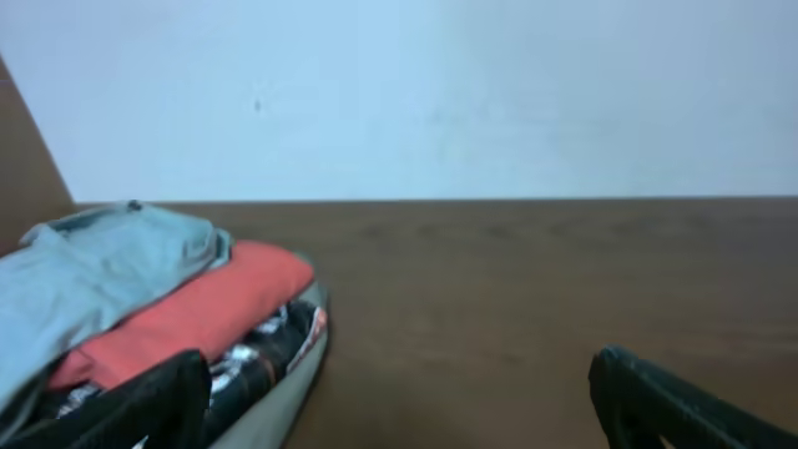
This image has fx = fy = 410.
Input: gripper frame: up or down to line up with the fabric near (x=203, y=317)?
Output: down
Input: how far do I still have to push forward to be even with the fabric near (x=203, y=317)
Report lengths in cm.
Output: 20
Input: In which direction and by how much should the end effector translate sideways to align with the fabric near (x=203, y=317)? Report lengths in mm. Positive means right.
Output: -167
